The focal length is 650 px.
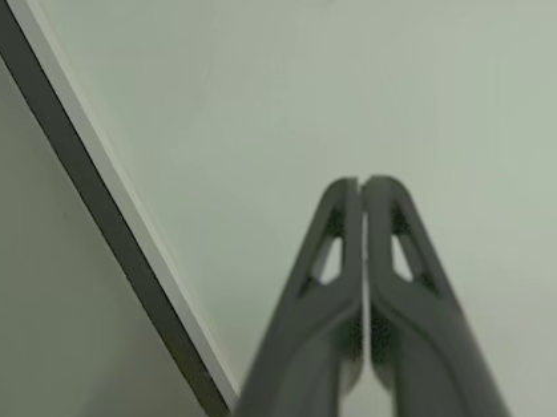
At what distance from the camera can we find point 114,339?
2.871 ft

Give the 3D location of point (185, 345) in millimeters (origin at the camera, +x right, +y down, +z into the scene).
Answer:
(-128, 195, 964)

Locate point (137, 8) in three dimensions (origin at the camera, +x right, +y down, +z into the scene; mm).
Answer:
(-146, -210, 680)

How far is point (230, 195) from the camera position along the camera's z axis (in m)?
0.801

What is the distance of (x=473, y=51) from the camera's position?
2.074 feet

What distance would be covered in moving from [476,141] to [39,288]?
1.689 feet

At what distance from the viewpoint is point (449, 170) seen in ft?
2.364

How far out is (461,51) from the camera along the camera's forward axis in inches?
24.99

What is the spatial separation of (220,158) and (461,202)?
0.288 meters

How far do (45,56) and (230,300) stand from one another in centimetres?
39.3

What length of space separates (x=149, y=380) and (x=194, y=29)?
0.500m

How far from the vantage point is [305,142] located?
737 millimetres

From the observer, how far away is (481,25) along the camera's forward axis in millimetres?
616

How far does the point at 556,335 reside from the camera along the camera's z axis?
833mm

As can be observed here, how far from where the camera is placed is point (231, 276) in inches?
34.60

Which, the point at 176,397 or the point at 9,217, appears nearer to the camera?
the point at 9,217

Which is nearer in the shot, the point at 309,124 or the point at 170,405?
the point at 309,124

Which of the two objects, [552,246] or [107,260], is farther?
[107,260]

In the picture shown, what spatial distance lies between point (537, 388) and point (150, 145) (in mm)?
618

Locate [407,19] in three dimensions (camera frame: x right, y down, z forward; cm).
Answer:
(13.0, -19.0, 62.8)

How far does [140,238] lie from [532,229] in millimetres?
483
